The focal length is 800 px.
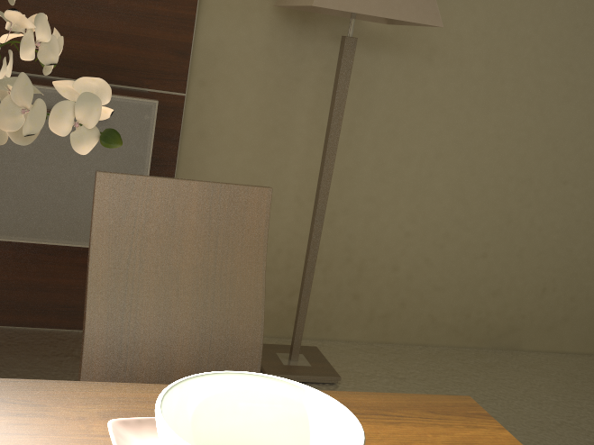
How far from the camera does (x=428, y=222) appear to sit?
372cm

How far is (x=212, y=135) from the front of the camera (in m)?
3.32

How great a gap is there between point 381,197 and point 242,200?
2088 millimetres

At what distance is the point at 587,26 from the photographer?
370 centimetres

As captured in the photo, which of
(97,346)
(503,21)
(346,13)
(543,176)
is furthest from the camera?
(543,176)

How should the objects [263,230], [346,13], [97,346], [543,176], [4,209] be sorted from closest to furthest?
[97,346]
[263,230]
[4,209]
[346,13]
[543,176]

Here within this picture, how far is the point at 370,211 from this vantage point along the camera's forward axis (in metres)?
3.62

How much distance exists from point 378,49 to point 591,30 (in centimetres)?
103

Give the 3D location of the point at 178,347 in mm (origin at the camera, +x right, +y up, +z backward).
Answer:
(-228, -241, -1532)

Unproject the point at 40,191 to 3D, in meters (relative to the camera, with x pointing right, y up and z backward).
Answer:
(-0.92, 0.11, -2.79)

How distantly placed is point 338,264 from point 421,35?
1064 mm

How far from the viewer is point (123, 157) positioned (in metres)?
2.85

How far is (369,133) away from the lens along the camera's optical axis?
11.6 feet

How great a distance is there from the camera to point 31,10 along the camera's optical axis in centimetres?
294

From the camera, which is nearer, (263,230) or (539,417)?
(263,230)

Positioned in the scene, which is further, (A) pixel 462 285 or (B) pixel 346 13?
(A) pixel 462 285

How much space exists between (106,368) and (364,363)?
85.7 inches

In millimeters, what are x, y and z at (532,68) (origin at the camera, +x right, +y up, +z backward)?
(1050, 694, -3673)

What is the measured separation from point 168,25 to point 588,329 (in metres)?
2.57

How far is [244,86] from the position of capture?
3304 millimetres

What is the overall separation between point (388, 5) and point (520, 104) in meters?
1.13

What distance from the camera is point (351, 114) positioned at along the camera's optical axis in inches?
137

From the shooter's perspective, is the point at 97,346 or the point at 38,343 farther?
the point at 38,343
